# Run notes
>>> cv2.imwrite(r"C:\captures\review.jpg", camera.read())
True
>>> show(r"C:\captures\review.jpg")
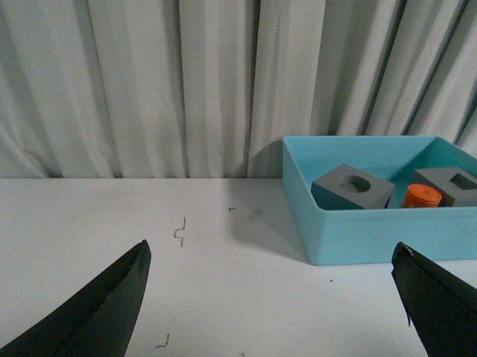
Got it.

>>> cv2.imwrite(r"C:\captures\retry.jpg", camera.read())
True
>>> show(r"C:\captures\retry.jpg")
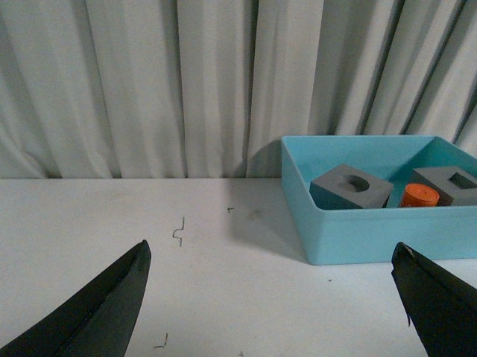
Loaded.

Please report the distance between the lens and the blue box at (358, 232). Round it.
~38 cm
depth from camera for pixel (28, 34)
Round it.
~45 cm
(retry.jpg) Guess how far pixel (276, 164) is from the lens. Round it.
~60 cm
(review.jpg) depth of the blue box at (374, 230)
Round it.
~38 cm
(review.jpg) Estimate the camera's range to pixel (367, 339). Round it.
~33 cm
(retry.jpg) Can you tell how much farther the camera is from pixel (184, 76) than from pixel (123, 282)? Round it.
~41 cm
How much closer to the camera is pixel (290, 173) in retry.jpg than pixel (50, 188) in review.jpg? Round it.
8 cm
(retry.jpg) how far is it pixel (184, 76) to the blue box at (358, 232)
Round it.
~36 cm
